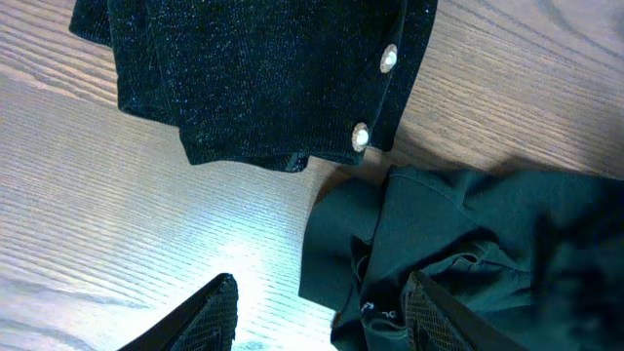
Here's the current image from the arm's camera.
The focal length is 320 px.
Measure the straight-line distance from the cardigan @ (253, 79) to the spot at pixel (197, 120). Around 6.0cm, point to point.
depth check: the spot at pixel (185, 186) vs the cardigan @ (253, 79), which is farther The spot at pixel (185, 186) sits farther back.
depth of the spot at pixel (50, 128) The depth is 31.1cm.
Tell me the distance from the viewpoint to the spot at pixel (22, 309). The camera is 31.4cm from the spot at pixel (22, 309).
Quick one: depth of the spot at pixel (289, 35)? Maybe 27.0cm.
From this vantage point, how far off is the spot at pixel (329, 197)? 29.3cm, roughly.
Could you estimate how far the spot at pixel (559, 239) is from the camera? I'd say 30.6cm.
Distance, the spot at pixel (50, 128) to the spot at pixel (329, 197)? Best guess: 28.4cm.
